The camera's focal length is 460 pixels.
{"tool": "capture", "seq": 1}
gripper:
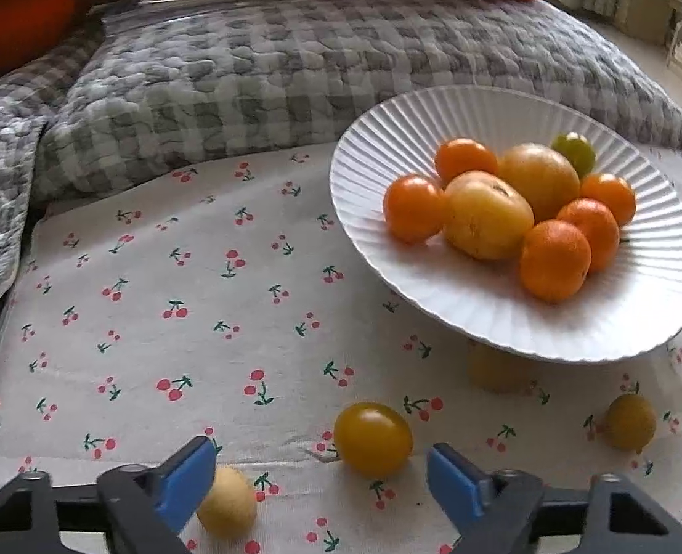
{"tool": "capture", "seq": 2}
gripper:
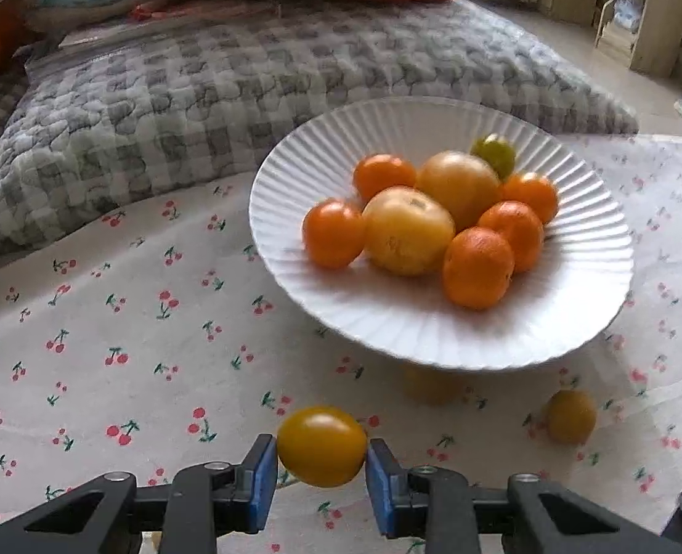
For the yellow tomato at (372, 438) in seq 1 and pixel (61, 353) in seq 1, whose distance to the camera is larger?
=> pixel (61, 353) in seq 1
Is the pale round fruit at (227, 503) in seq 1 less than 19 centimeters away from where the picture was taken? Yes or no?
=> yes
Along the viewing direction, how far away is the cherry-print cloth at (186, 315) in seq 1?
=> 22.8 centimeters
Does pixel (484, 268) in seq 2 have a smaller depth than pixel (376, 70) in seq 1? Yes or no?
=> yes
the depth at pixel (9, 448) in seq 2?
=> 18.4 centimeters
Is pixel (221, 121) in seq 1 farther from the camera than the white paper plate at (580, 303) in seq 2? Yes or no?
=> yes
